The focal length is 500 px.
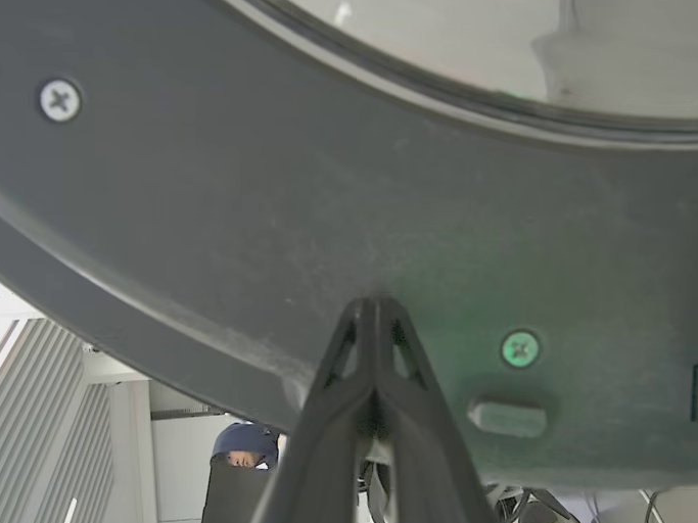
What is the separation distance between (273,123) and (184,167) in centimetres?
2.0

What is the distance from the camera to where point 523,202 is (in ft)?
0.337

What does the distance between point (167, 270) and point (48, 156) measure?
32 millimetres

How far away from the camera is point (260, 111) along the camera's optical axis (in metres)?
0.101

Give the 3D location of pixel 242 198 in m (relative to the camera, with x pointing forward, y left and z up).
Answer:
(0.104, 0.022, 0.013)

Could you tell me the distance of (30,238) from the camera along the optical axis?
0.103 m

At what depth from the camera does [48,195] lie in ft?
0.332

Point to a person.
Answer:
[243,442]

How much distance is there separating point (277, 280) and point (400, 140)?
0.039 metres

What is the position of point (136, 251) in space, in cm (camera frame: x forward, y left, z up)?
(10.6, 4.5, 0.2)

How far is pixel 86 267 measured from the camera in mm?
107

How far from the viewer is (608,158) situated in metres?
0.105

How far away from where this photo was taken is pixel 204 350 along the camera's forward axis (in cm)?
11.1

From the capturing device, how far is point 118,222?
0.104 metres

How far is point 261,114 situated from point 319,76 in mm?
14
